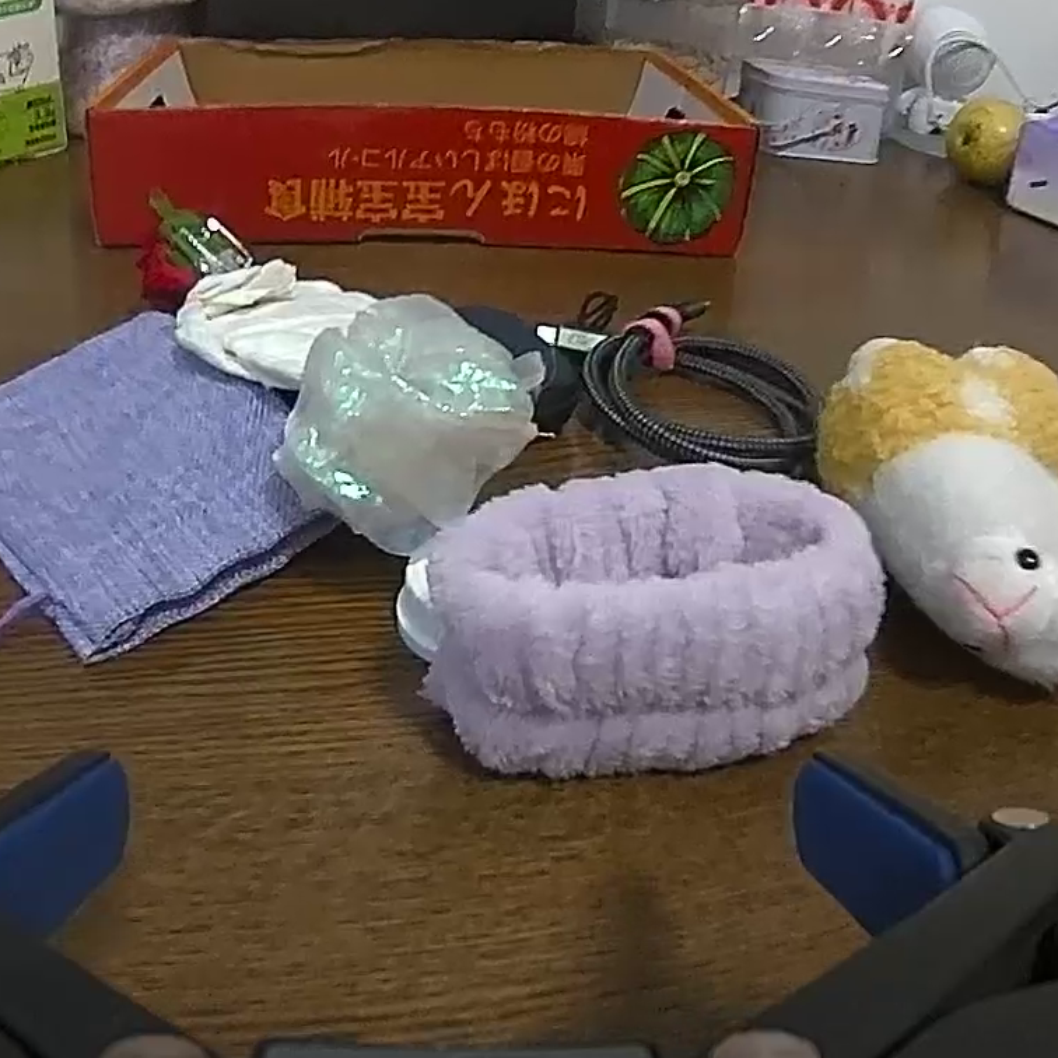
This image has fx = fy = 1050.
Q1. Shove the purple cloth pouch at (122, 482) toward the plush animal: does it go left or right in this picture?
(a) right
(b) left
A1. a

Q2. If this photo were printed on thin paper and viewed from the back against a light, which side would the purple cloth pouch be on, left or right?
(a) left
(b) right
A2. b

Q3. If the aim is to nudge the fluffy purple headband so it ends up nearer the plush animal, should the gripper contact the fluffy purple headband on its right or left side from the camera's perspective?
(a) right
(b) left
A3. b

